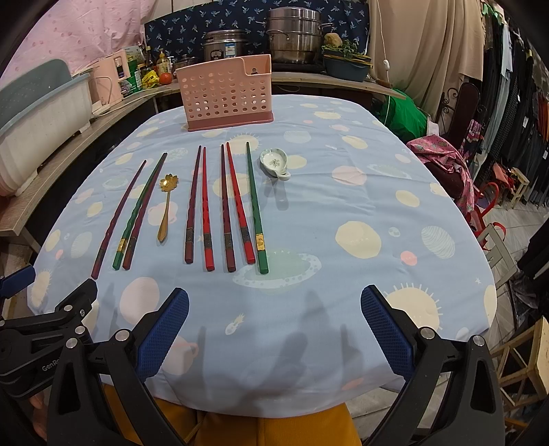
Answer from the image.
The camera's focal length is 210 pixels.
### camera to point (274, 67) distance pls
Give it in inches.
Approximately 31.6 inches.

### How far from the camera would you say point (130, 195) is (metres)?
About 0.261 metres from the camera.

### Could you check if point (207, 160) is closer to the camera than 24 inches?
Yes.

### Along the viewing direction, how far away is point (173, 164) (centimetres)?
Depth: 30.6 centimetres.

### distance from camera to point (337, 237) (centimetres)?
Somewhere near 20.3 centimetres.

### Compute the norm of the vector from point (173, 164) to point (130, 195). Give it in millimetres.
About 87 millimetres, straight-line.

